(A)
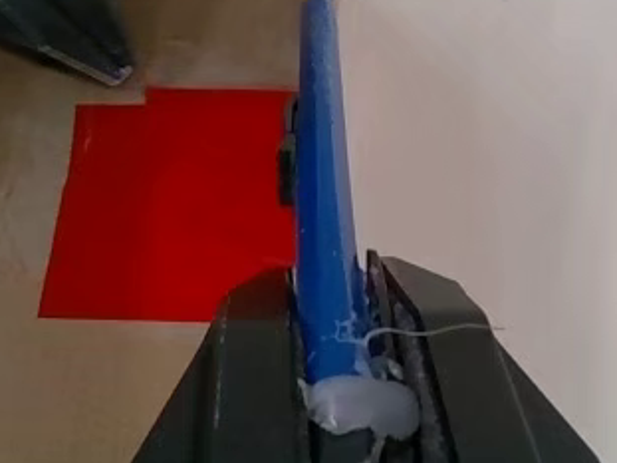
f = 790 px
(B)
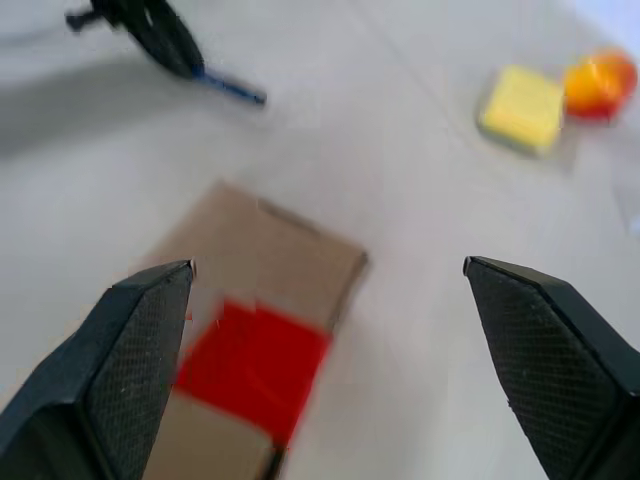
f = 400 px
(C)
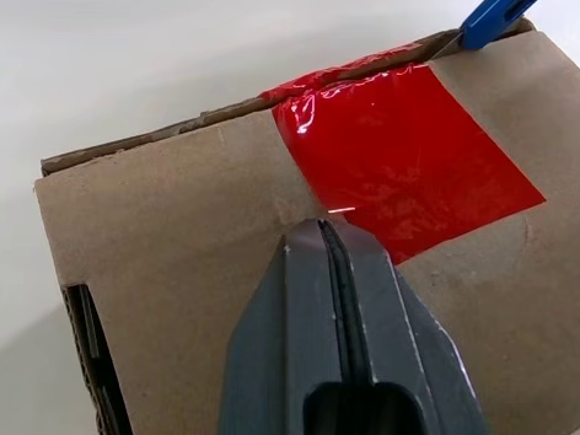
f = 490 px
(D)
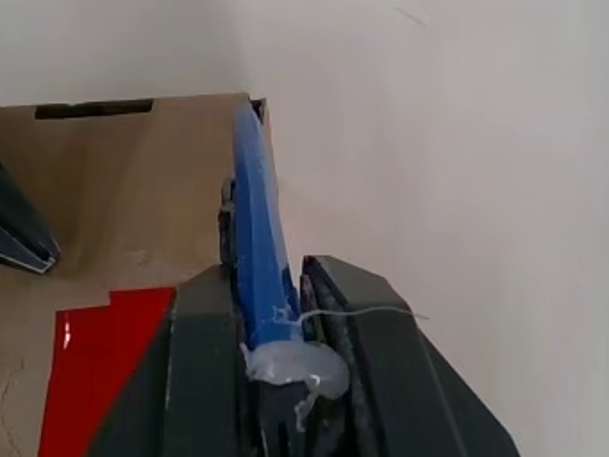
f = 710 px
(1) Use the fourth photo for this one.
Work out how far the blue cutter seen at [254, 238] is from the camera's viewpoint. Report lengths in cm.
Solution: Approximately 9.0 cm.
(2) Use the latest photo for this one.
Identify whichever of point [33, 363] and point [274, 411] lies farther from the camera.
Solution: That would be point [33, 363].
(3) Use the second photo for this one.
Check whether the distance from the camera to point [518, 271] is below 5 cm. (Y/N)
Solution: N
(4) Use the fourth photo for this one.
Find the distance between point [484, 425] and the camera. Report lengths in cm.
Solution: About 6.5 cm.
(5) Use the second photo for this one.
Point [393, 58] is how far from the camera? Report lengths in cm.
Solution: Its depth is about 43.1 cm.
